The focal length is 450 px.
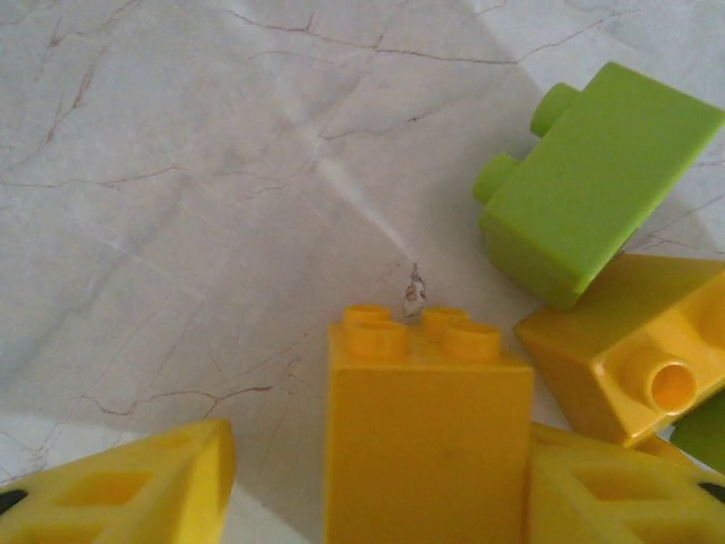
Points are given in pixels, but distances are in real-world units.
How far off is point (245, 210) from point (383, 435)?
53 millimetres

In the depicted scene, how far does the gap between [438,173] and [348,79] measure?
0.090 feet

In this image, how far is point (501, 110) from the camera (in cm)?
9.6

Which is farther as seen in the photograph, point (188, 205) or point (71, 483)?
point (188, 205)

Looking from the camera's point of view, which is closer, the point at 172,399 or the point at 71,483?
the point at 71,483

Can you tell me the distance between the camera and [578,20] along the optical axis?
0.095m

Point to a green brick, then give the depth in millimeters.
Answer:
(595, 181), 66 millimeters

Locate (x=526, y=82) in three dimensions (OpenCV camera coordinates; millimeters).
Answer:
(37, -41, 96)

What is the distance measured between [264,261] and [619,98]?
70 millimetres

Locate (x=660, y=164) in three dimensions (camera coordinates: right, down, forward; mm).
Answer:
(44, -16, 64)

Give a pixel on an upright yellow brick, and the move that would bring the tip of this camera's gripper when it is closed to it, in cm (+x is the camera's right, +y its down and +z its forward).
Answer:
(425, 431), offset (1.0, -1.0, -2.1)

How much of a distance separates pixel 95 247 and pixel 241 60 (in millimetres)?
49

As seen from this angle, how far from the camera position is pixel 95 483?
0.227ft

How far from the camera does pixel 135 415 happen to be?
95 mm

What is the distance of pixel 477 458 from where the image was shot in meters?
0.072

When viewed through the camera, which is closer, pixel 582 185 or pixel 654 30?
pixel 582 185

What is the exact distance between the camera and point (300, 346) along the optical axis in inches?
3.80

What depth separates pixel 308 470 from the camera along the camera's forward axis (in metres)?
0.099

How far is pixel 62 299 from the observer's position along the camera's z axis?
91mm
